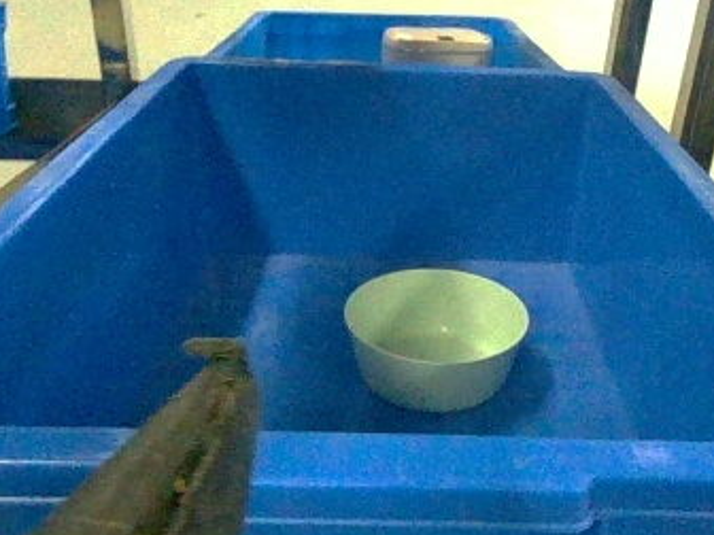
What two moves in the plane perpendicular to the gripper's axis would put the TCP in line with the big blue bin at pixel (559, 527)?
1.1 inches to the right, 5.1 inches down.
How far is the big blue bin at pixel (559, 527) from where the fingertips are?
6.1 inches.
